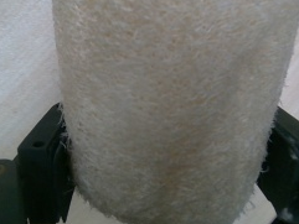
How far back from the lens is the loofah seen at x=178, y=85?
4.5 centimeters
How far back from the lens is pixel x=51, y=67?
11.2 centimeters
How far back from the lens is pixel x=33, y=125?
11.4 centimeters
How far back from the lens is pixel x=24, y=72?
10.9 centimeters
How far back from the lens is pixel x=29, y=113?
11.2 centimeters
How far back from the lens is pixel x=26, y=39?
10.7 centimeters
